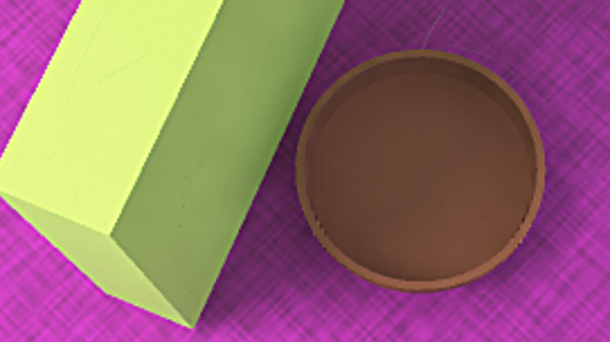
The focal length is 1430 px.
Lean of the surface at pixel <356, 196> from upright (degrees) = 90°
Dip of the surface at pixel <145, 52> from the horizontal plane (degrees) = 0°
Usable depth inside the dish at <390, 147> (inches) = 0.4 inches
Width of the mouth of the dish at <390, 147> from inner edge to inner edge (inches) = 2.3 inches
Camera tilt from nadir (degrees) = 16°
